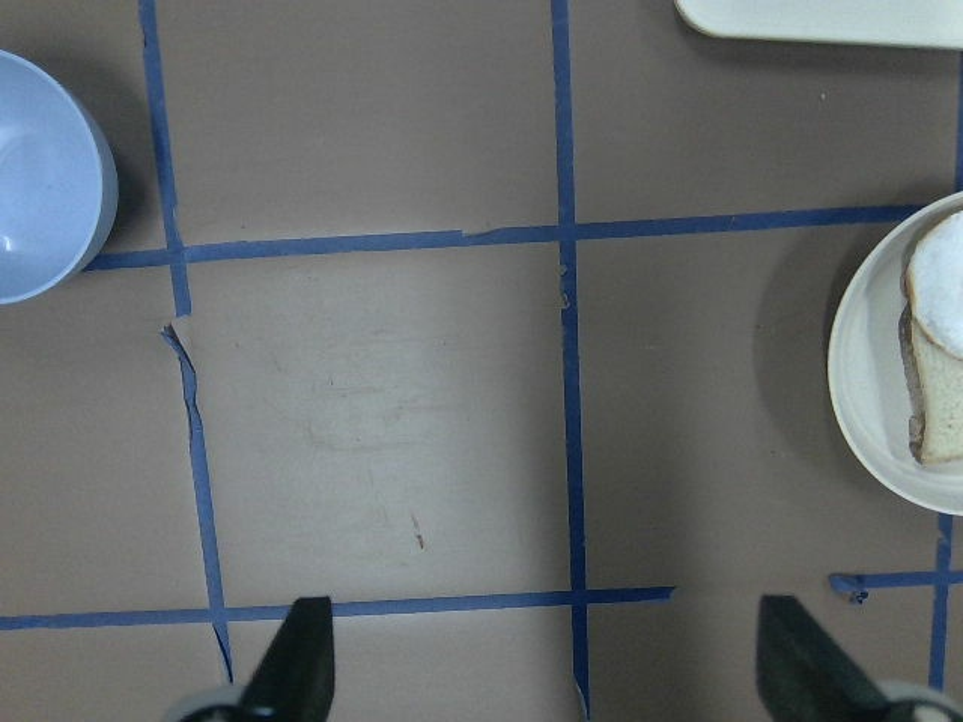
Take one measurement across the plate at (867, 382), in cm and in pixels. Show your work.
Real span ≈ 15.8 cm
Opposite edges: (895, 229), (895, 491)
Span in the image = 491 - 229 = 262 px
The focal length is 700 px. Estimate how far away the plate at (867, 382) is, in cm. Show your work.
Distance from the camera = focal length · real span / span in the image = 700 · 15.8 / 262 = 42.2 cm
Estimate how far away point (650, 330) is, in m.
0.435
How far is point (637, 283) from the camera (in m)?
0.431
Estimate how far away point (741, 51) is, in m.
0.409
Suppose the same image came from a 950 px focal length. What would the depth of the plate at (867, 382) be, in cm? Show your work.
Distance from the camera = focal length · real span / span in the image = 950 · 15.8 / 262 = 57.3 cm
